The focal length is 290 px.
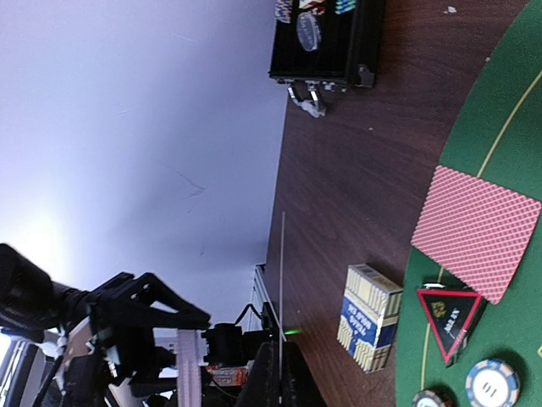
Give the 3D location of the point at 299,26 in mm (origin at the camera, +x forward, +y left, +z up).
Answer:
(374, -36, 260)

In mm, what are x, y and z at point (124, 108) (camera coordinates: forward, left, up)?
(491, 297, 183)

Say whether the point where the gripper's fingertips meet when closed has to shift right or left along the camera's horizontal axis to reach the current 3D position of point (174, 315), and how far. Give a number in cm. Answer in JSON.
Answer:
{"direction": "left", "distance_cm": 8.1}

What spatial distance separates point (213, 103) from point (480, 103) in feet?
1.580

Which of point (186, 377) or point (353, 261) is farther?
point (353, 261)

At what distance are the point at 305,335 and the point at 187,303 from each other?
10.41 inches

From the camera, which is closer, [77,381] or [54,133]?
[77,381]

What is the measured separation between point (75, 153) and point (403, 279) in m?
0.617

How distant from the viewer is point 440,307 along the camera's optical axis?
168mm

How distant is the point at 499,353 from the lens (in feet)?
0.404

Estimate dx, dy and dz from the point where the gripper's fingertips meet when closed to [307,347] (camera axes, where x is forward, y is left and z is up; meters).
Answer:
(0.320, -0.050, -0.175)

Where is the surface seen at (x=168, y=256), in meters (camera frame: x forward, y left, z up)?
(0.655, 0.259, -0.133)

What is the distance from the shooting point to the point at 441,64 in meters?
0.176

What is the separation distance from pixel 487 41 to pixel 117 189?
0.645 m

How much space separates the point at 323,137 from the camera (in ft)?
1.229

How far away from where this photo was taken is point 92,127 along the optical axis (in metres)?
0.487

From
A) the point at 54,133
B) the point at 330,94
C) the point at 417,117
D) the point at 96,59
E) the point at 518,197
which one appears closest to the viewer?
the point at 518,197

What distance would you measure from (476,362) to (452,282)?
6.0cm

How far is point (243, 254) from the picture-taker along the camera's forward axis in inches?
27.77

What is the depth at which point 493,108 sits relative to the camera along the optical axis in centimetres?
13.7

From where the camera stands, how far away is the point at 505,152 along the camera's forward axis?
13.2cm

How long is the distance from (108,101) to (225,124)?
24.5cm

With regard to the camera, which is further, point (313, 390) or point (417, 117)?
point (417, 117)

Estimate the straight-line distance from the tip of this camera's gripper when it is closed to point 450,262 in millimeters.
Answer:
137

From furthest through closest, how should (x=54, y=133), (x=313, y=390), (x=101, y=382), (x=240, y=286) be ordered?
(x=240, y=286), (x=54, y=133), (x=101, y=382), (x=313, y=390)

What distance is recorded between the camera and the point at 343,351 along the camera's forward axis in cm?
31.2

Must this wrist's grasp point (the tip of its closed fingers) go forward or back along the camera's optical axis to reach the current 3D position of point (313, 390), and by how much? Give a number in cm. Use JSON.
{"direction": "back", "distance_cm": 2.9}
